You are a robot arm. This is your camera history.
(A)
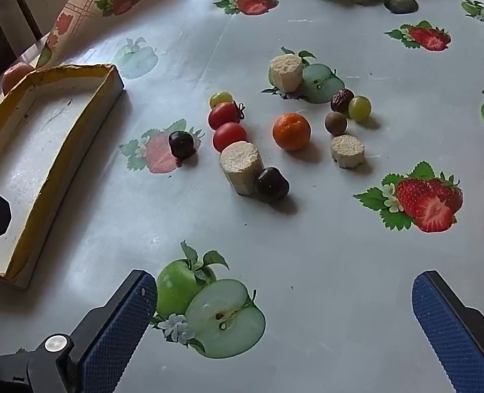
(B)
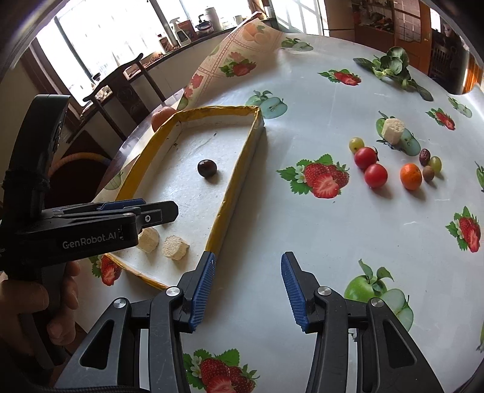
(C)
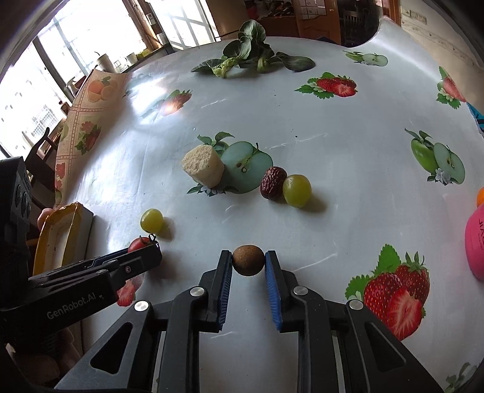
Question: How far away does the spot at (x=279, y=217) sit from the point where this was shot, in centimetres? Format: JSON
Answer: {"value_cm": 15.1}

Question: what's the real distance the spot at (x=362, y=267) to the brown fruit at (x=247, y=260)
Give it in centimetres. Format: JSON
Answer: {"value_cm": 8.3}

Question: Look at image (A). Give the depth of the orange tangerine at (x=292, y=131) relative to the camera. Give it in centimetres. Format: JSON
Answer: {"value_cm": 28.7}

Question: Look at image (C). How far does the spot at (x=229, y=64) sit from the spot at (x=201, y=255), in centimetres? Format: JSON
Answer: {"value_cm": 27.4}

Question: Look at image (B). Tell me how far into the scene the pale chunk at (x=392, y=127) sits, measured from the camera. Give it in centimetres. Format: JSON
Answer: {"value_cm": 19.2}

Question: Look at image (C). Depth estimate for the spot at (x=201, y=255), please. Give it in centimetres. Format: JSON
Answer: {"value_cm": 15.4}

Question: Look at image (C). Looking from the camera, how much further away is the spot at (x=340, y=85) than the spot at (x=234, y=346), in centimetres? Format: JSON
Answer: {"value_cm": 8.9}

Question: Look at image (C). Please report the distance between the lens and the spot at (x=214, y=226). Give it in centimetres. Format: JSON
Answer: {"value_cm": 16.5}

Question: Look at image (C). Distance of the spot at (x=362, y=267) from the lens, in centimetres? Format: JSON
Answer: {"value_cm": 11.0}

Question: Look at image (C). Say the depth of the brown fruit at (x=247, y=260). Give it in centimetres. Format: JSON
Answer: {"value_cm": 10.8}

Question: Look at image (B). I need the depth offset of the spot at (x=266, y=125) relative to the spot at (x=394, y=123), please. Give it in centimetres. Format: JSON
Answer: {"value_cm": 10.8}

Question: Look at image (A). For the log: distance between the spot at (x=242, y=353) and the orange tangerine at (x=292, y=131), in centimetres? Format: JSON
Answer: {"value_cm": 18.8}

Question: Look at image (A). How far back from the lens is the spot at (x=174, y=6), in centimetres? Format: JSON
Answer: {"value_cm": 45.9}

